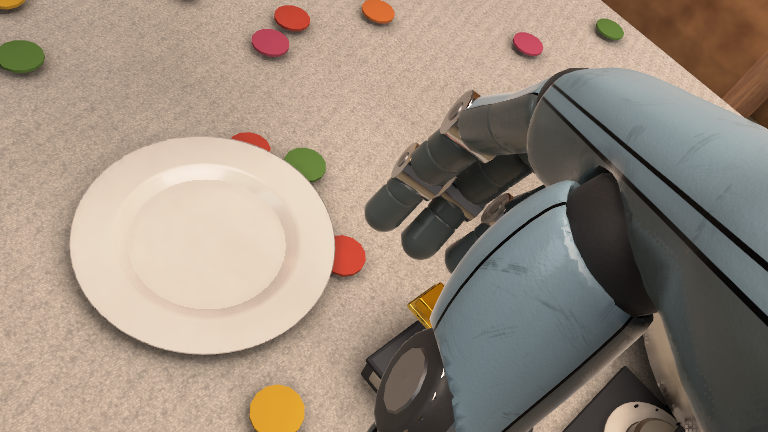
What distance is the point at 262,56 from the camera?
85.9cm

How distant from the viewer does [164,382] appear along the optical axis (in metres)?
0.588

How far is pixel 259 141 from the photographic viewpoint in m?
0.758

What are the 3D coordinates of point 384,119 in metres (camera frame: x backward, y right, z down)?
(-0.851, 0.001, -0.126)

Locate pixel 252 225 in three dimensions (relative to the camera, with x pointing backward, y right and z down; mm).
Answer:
(-700, -141, 10)

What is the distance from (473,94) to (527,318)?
0.371 feet

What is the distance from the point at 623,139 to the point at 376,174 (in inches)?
27.16

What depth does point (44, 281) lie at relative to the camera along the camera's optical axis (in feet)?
2.009

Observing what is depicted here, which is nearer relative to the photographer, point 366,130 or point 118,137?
point 118,137

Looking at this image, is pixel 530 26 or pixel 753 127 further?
pixel 530 26

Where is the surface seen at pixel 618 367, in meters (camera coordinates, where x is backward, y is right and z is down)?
(-0.726, 0.261, 0.168)

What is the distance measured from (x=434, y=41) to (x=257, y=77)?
0.938 feet

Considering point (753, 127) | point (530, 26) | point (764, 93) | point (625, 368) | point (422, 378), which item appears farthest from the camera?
point (764, 93)

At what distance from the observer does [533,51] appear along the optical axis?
1001mm

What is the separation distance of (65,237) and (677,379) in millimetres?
619

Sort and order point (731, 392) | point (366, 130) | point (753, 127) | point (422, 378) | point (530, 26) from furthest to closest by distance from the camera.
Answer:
point (530, 26)
point (366, 130)
point (422, 378)
point (753, 127)
point (731, 392)

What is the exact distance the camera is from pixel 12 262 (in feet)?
2.017

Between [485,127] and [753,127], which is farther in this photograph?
[485,127]

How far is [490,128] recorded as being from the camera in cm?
18.1

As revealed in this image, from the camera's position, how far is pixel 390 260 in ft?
2.388

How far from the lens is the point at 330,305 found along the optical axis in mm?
676

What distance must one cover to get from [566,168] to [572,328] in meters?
0.033

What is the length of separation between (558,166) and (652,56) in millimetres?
1095
